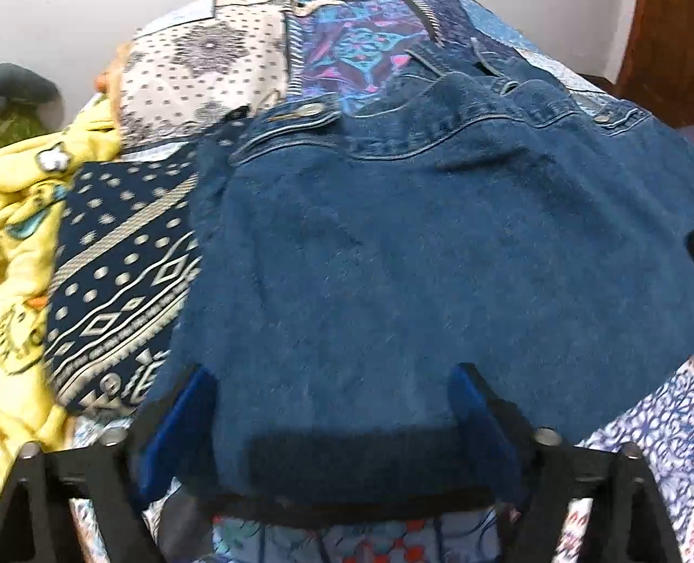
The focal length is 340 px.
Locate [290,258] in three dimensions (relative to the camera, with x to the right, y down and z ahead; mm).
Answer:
(-24, -10, 144)

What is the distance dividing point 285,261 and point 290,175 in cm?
5.0

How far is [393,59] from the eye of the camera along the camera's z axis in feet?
1.063

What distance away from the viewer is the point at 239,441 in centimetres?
10.3

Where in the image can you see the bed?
[657,450]

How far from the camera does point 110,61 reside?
860 millimetres

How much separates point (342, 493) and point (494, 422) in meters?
0.058

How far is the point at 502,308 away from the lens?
130mm

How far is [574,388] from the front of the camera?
0.360 ft

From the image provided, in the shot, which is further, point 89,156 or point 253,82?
point 253,82

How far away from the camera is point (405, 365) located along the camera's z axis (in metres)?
0.119

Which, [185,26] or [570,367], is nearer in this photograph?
[570,367]

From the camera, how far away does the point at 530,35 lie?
1198mm

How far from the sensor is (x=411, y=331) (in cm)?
12.7

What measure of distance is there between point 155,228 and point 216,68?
0.873ft

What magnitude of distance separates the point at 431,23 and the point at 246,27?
0.826 ft

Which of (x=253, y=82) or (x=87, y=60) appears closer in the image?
(x=253, y=82)

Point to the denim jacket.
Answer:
(411, 265)

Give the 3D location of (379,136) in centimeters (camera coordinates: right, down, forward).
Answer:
(2.1, -8.8, 18.9)
